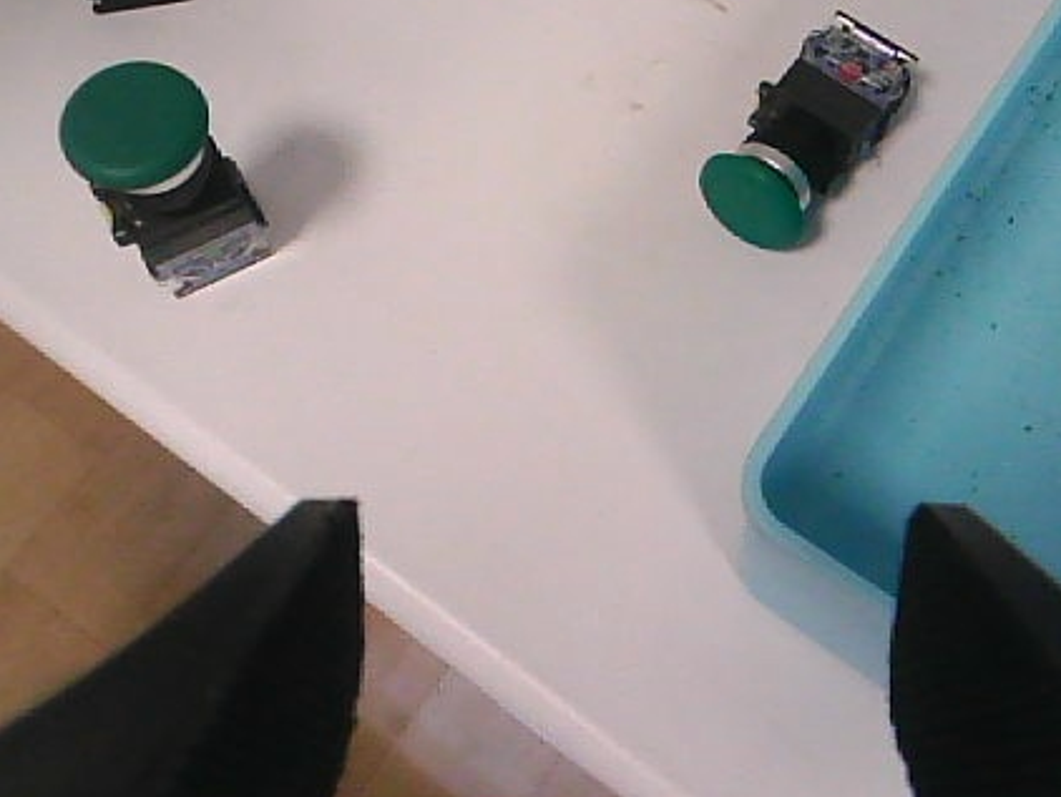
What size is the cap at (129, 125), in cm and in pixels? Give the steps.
Physical span: about 3.7 cm
Edges: (61, 125), (207, 125)
Span in the image = 207 - 61 = 146 px
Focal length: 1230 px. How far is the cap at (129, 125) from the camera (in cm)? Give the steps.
Distance from the camera = focal length * physical span / span in the image = 1230 * 3.7 / 146 = 31.2 cm
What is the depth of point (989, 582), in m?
0.097
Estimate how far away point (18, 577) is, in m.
1.086
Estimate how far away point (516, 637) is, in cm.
35.3
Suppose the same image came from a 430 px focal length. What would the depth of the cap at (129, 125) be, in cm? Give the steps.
Distance from the camera = focal length * physical span / span in the image = 430 * 3.7 / 146 = 10.9 cm
